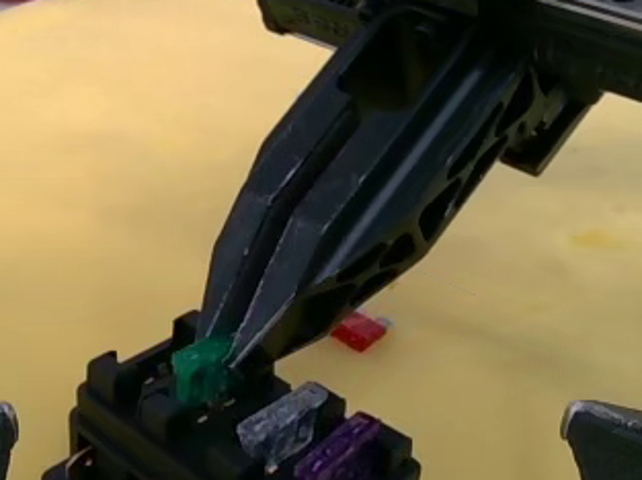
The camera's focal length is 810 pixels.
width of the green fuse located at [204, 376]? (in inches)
Approximately 0.4in.

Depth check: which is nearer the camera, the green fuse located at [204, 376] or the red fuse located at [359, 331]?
That would be the green fuse.

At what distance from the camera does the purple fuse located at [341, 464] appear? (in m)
Somewhere near 0.139m.

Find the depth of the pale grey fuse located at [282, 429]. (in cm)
I'd estimate 14.1cm.

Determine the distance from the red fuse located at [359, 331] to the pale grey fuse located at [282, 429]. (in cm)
It's about 8.7cm.

